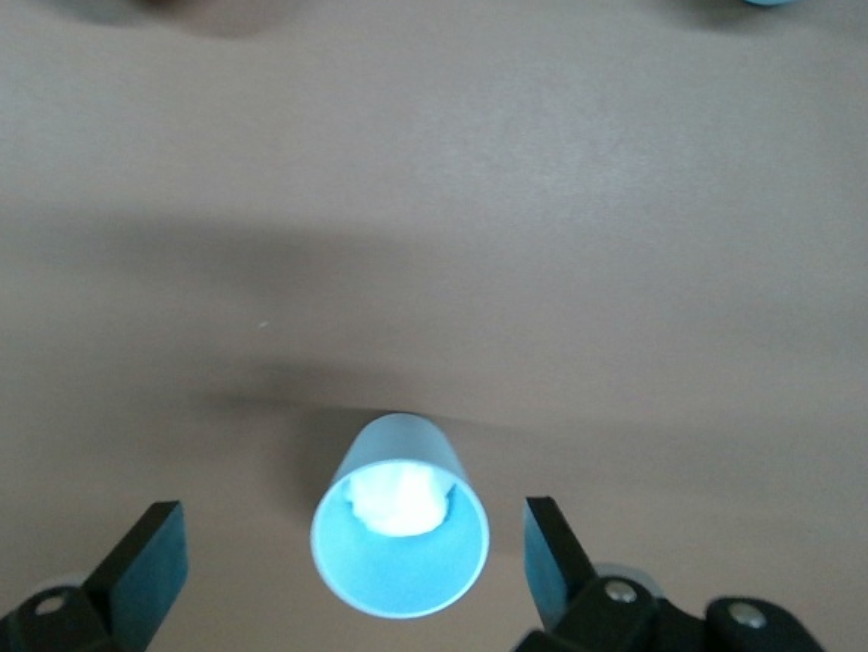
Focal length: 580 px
Input: Work out how far the gripper fingertips are from the cup seen at <388, 576>.
(1) 14 cm
(2) 50 cm
(3) 26 cm
(4) 7 cm
Output: 1
